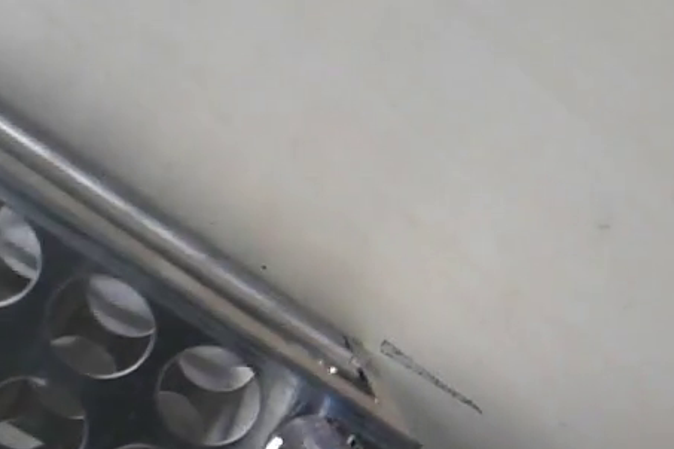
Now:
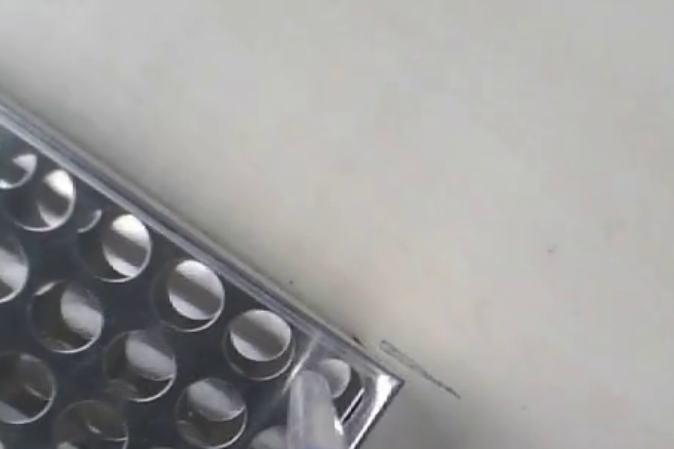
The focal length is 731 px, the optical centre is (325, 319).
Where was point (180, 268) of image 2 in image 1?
[95, 279]
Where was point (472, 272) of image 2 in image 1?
[500, 253]
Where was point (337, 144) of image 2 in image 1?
[323, 83]
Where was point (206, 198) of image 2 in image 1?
[148, 157]
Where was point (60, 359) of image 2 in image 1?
out of view
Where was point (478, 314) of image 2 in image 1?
[506, 307]
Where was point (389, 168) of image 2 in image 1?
[393, 115]
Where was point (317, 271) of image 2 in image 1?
[298, 253]
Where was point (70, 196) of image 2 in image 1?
out of view
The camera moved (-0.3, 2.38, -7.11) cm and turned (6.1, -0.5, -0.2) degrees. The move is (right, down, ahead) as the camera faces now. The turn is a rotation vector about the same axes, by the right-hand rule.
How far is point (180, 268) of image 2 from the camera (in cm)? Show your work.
In image 1: (95, 279)
Lens distortion: small
With the camera's turn undone = (95, 279) rotated by (-6.1, 0.5, 0.2) degrees = (102, 356)
Disparity in y = 356 - 268 = 88 px
Pixels from centre = 356 - 319 = 37 px
Depth = (focal length × move down - pixels from centre × move ahead) / disparity = (731 × 2.38 - 37 × (-7.11)) / 88 = (1739.78 - (-263.07)) / 88 = 2002.85 / 88 = 22.8 cm
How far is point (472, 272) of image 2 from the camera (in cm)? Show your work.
In image 1: (500, 253)
Lens distortion: small
With the camera's turn undone = (500, 253) rotated by (-6.1, 0.5, 0.2) degrees = (506, 332)
Disparity in y = 332 - 272 = 60 px
Pixels from centre = 332 - 319 = 13 px
Depth = (focal length × move down - pixels from centre × move ahead) / disparity = (731 × 2.38 - 13 × (-7.11)) / 60 = (1739.78 - (-92.43)) / 60 = 1832.21 / 60 = 30.5 cm
